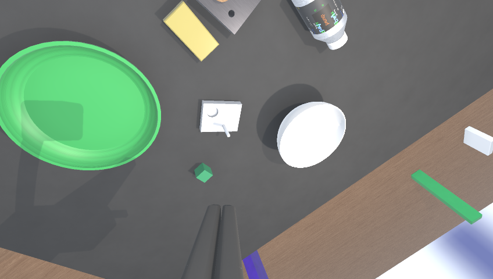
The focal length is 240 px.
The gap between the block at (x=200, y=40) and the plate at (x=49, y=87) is 7 centimeters.
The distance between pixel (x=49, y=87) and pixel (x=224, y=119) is 24 centimeters.
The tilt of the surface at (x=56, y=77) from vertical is 90°.
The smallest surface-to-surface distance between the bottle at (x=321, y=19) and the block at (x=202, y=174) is 28 centimeters.
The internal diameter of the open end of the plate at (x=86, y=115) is 18 centimeters.
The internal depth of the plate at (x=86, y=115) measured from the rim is 2 centimeters.
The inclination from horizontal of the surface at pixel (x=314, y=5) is 33°.
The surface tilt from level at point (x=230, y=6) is 0°.
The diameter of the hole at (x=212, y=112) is 2 centimeters.
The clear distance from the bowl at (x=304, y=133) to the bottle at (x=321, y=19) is 8 centimeters.
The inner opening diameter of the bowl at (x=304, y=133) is 13 centimeters.
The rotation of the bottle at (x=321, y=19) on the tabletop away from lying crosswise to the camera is 49°.
